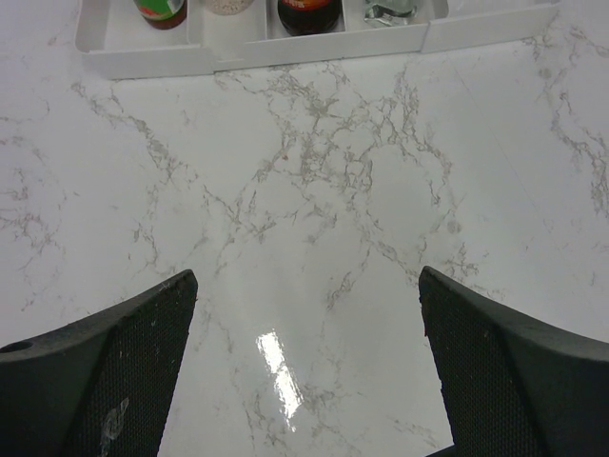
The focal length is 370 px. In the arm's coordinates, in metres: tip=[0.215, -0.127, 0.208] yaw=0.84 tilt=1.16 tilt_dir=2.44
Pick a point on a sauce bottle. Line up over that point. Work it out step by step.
Sauce bottle: at (303, 16)
Spot straight below the gripper: (323, 311)
Gap right in the picture ≈ -0.014 m
Gap up in the picture ≈ 0.283 m
Picture right, in the arm's axes = (cos(yaw), sin(yaw)) = (cos(0.84), sin(0.84)) = (0.667, 0.745)
Picture up, in the arm's axes = (-sin(yaw), cos(yaw)) = (-0.745, 0.667)
Move = gap right × picture right + gap up × picture up = -0.014 × (0.667, 0.745) + 0.283 × (-0.745, 0.667) = (-0.220, 0.178) m
New position = tip + move = (0.215, -0.127) + (-0.220, 0.178) = (-0.005, 0.051) m
Distance to move = √((-0.220)² + 0.178²) = 0.283 m
Lined up before the move (within 0.02 m)? 0.283 ≥ 0.02, so no
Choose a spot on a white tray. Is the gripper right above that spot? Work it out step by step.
White tray: at (115, 40)
Spot straight below the gripper: (323, 311)
Gap right in the picture ≈ -0.233 m
Gap up in the picture ≈ 0.304 m
Picture right, in the arm's axes = (cos(yaw), sin(yaw)) = (cos(0.84), sin(0.84)) = (0.667, 0.745)
Picture up, in the arm's axes = (-sin(yaw), cos(yaw)) = (-0.745, 0.667)
Move = gap right × picture right + gap up × picture up = -0.233 × (0.667, 0.745) + 0.304 × (-0.745, 0.667) = (-0.382, 0.029) m
New position = tip + move = (0.215, -0.127) + (-0.382, 0.029) = (-0.167, -0.098) m
Distance to move = √((-0.382)² + 0.029²) = 0.383 m
Lined up (within 0.02 m)? 0.383 ≥ 0.02, so no
